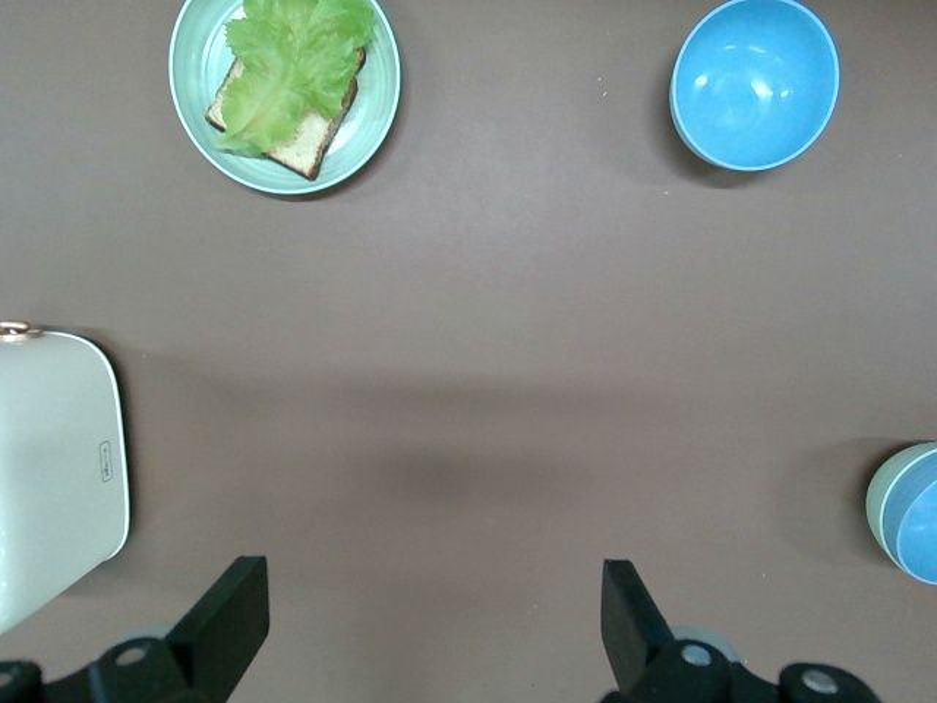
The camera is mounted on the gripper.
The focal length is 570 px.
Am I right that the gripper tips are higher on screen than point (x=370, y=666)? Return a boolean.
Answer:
true
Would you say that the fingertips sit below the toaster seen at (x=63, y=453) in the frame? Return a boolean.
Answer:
true
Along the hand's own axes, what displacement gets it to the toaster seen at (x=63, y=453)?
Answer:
left by 32.6 centimetres, down by 4.2 centimetres, forward by 29.4 centimetres
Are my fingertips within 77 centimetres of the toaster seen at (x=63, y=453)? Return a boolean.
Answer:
true
